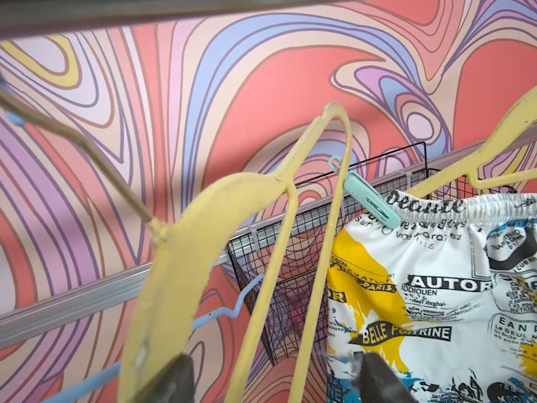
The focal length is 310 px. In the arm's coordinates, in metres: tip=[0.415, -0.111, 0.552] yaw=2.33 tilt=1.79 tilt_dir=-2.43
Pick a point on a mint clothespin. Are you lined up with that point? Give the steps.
Mint clothespin: at (358, 187)
Going straight down, the gripper lands at: (276, 373)
Gap right in the picture ≈ 0.076 m
Gap up in the picture ≈ 0.197 m
Picture right, in the arm's axes = (cos(yaw), sin(yaw)) = (cos(2.33), sin(2.33)) = (-0.688, 0.725)
Picture up, in the arm's axes = (-sin(yaw), cos(yaw)) = (-0.725, -0.688)
Move = gap right × picture right + gap up × picture up = 0.076 × (-0.688, 0.725) + 0.197 × (-0.725, -0.688) = (-0.195, -0.080) m
Goal = tip + move = (0.415, -0.111) + (-0.195, -0.080) = (0.220, -0.191) m
Length of the move = √((-0.195)² + (-0.080)²) = 0.211 m
Lined up (within 0.02 m)? 0.211 ≥ 0.02, so no
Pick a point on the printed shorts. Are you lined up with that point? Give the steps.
Printed shorts: at (506, 299)
Going straight down, the gripper lands at: (276, 373)
Gap right in the picture ≈ 0.180 m
Gap up in the picture ≈ 0.162 m
Picture right, in the arm's axes = (cos(yaw), sin(yaw)) = (cos(2.33), sin(2.33)) = (-0.688, 0.725)
Picture up, in the arm's axes = (-sin(yaw), cos(yaw)) = (-0.725, -0.688)
Move = gap right × picture right + gap up × picture up = 0.180 × (-0.688, 0.725) + 0.162 × (-0.725, -0.688) = (-0.241, 0.019) m
Goal = tip + move = (0.415, -0.111) + (-0.241, 0.019) = (0.174, -0.092) m
Length of the move = √((-0.241)² + 0.019²) = 0.242 m
Lined up (within 0.02 m)? 0.242 ≥ 0.02, so no
